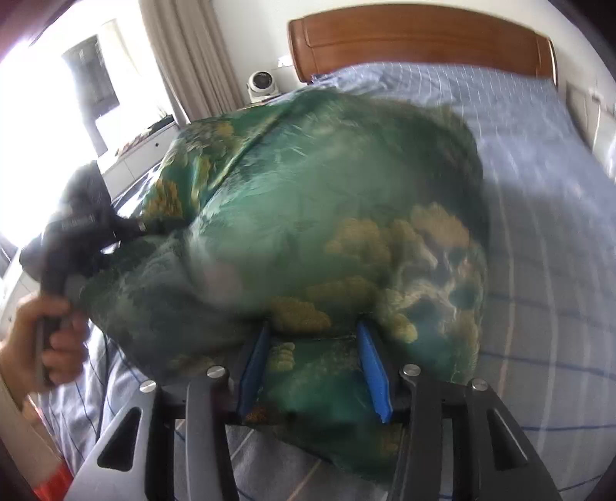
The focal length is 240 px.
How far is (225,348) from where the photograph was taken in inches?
4.24

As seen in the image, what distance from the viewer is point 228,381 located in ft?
0.226

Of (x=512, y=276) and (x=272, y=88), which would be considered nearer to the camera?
(x=512, y=276)

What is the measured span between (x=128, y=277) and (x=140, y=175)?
6.431 ft

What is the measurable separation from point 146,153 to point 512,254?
2162 millimetres

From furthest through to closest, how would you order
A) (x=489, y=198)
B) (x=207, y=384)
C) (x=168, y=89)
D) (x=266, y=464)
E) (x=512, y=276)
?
(x=168, y=89)
(x=489, y=198)
(x=512, y=276)
(x=266, y=464)
(x=207, y=384)

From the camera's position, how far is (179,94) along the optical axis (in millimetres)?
1333

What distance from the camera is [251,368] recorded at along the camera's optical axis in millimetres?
78

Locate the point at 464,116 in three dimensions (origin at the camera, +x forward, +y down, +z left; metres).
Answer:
(0.506, -0.448, -0.462)

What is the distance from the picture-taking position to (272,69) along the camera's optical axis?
1522 millimetres

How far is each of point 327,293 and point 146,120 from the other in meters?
2.576

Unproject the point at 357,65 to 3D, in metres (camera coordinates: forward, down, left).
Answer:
(1.129, -1.302, -0.290)

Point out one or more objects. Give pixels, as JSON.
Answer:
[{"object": "wooden headboard", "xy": [416, 42]}]

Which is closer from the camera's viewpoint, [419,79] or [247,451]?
[247,451]

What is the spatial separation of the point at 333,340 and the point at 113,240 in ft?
0.598

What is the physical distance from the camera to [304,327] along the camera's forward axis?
0.110 meters

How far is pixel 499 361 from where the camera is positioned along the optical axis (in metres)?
0.109

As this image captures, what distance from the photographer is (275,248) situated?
10.7 centimetres
